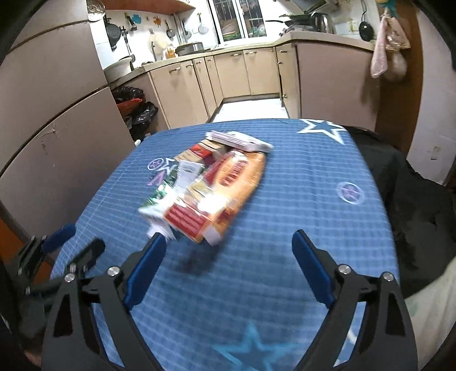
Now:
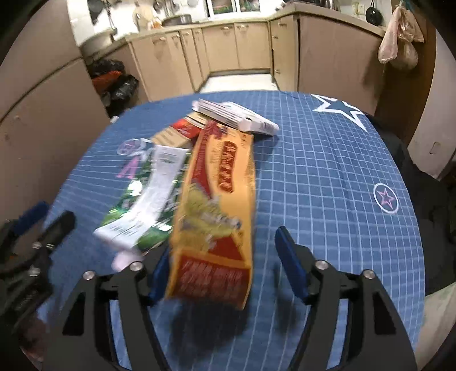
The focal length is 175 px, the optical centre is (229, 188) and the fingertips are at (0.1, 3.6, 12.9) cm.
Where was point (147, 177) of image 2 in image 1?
[173, 181]
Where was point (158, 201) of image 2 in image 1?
[181, 195]
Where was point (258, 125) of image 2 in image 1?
[258, 146]
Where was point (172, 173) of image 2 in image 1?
[191, 178]
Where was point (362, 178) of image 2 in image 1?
[330, 179]
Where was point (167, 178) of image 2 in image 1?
[187, 181]
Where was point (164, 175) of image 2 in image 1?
[185, 179]
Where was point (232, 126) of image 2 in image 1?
[239, 148]
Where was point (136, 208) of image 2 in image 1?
[165, 200]
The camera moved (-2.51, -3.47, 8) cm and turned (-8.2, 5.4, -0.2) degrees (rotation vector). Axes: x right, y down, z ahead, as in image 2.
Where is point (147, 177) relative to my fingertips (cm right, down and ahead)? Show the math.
Same point in image 1: (173, 181)
Lens distortion: small
With the camera's turn undone = (173, 181) rotated by (8.2, -5.4, 0.2) degrees = (153, 155)
Disparity in y = 155 - 177 = -22 px
Pixels from centre = 155 - 188 = -33 px
Depth = (focal length * move down - pixels from centre * move ahead) / disparity = (175 * (-3.47) - (-33) * 8) / (-22) = (-607.25 - (-264)) / (-22) = -343.25 / (-22) = 15.6 cm
Right of the camera: about -7.9 cm
Down from the camera: about -1.1 cm
Offset = (right, down, depth) - fingertips = (-7.9, -1.1, 15.6) - (0.1, 3.6, 12.9) = (-8.0, -4.7, 2.7) cm
Between the fingers? no
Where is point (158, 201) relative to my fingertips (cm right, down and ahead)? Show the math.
Same point in image 1: (181, 195)
Lens distortion: small
With the camera's turn undone = (181, 195) rotated by (8.2, -5.4, 0.2) degrees = (162, 169)
Disparity in y = 169 - 201 = -32 px
Pixels from centre = 169 - 188 = -19 px
Depth = (focal length * move down - pixels from centre * move ahead) / disparity = (175 * (-3.47) - (-19) * 8) / (-32) = (-607.25 - (-152)) / (-32) = -455.25 / (-32) = 14.2 cm
Right of the camera: about -6.1 cm
Down from the camera: about 1.1 cm
Offset = (right, down, depth) - fingertips = (-6.1, 1.1, 14.2) - (0.1, 3.6, 12.9) = (-6.2, -2.5, 1.3) cm
Between the fingers? no
